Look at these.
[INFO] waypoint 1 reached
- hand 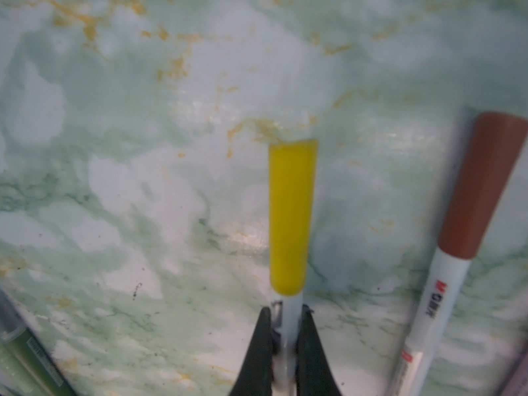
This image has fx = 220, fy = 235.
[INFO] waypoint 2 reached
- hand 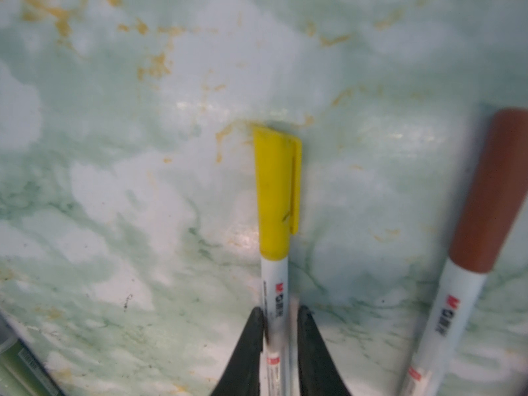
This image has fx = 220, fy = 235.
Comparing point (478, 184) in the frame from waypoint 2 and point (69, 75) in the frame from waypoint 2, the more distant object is point (69, 75) in the frame from waypoint 2.
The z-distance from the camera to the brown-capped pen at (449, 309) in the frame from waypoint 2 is 7 centimetres.
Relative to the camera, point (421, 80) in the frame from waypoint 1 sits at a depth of 6 centimetres.
